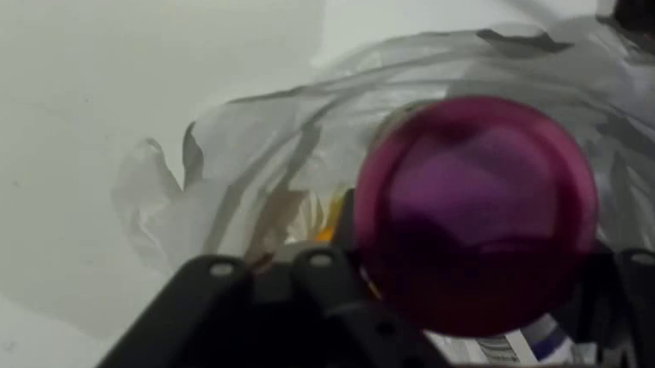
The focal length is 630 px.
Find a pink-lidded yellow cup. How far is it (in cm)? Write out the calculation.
Location: (477, 180)
Endpoints: (354, 217), (596, 217)
Size in pixels = 596 - 354 = 242 px
True size ~ 5.1 cm
Distance from the camera = focal length * true size / size in pixels = 630 * 5.1 / 242 = 13.3 cm
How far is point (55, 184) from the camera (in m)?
0.368
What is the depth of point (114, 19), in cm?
32.4
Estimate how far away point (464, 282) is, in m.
0.135
